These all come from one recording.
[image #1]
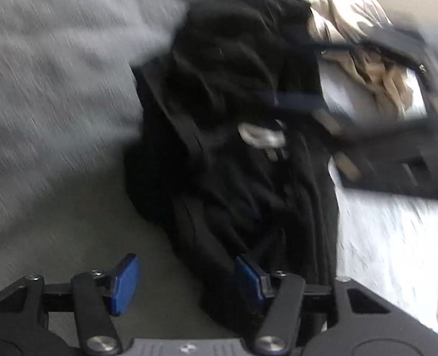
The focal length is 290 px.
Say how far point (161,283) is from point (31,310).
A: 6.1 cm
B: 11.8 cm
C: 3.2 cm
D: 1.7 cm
B

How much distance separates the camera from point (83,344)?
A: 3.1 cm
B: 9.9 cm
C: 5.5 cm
C

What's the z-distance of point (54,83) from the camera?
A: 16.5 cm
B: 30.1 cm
A

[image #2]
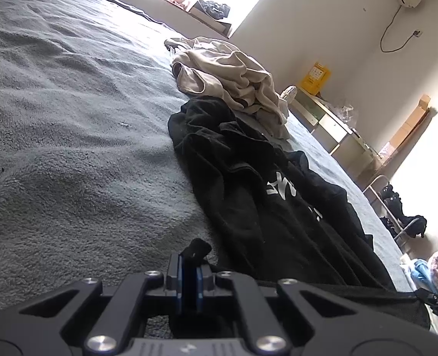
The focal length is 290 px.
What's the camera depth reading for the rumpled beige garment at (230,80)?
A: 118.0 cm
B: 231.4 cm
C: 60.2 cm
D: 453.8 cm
C

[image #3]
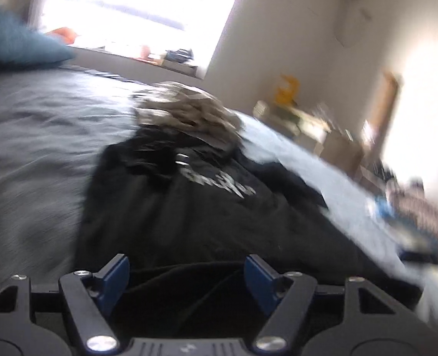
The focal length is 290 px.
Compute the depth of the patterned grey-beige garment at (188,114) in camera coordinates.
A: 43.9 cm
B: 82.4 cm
B

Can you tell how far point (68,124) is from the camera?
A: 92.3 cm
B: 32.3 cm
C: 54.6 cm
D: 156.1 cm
C

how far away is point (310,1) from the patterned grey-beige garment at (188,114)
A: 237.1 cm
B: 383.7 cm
A

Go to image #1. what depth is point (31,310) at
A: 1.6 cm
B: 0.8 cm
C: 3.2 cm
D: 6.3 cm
D

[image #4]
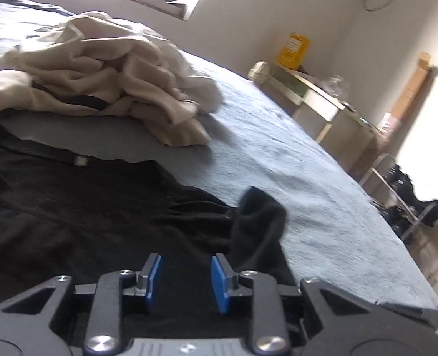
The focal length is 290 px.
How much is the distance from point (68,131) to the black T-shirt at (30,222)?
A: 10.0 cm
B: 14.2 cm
B

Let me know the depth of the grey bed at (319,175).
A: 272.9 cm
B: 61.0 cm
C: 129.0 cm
B

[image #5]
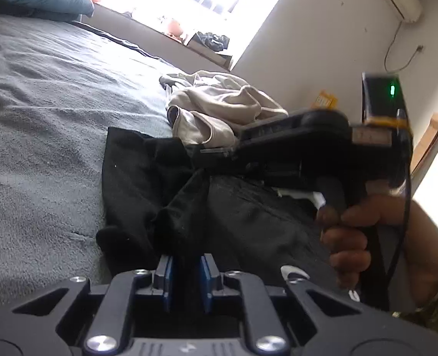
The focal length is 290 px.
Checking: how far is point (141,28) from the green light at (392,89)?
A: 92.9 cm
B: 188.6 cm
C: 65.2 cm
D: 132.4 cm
B

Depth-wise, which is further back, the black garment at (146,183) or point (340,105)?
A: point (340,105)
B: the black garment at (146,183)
A

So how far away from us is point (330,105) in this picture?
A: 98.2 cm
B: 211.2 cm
B

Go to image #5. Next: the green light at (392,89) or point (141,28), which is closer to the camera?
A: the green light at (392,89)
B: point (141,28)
A

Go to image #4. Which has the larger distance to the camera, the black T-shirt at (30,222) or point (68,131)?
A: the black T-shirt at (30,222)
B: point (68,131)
B

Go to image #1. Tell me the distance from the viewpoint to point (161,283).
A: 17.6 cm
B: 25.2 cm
A

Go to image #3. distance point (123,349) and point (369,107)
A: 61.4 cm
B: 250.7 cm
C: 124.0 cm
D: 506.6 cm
B

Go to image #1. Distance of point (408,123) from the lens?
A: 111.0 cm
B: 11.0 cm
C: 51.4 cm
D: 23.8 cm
B

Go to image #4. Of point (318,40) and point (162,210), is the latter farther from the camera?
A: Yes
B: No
B

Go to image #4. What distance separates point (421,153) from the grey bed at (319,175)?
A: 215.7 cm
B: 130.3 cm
B

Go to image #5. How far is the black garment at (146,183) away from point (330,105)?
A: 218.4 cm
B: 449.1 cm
A

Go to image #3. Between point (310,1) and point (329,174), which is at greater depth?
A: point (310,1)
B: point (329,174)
A

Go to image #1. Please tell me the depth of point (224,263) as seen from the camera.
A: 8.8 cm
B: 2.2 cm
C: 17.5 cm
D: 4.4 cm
C

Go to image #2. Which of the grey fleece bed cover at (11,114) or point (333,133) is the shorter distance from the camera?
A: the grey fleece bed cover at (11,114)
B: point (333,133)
A

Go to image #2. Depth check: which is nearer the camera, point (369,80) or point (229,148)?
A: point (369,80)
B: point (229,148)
B

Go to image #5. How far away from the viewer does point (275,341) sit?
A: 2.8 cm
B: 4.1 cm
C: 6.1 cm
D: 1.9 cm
C

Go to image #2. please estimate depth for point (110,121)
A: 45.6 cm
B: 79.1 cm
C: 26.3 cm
C

